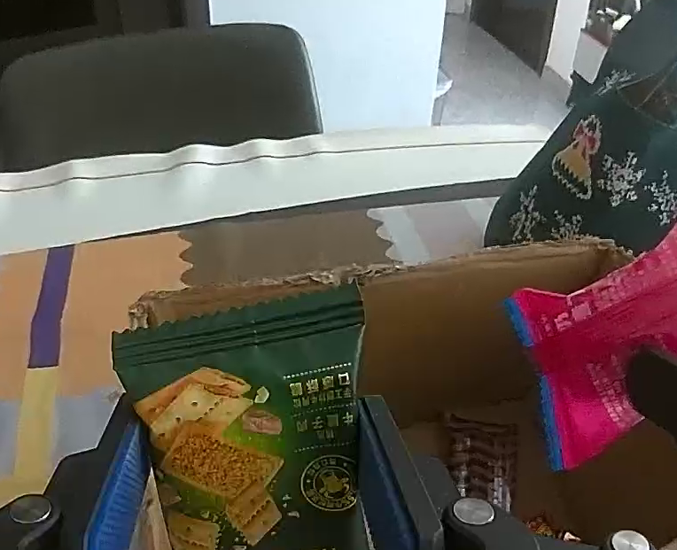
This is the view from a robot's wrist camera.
Operator: Estimate the distance from the camera to the surface at (x=384, y=393). I need it in cm.
Robot: 29.2
Operator: Taking 60 centimetres as the threshold, is the surface at (x=124, y=240) beyond it from the camera? Reply YES or NO.
Robot: NO
Operator: Estimate the distance from the camera to the surface at (x=527, y=101). I need it in cm.
Robot: 238.4
Operator: Between the surface at (x=246, y=345) and the surface at (x=68, y=396), what's the distance in cm?
Robot: 29.1
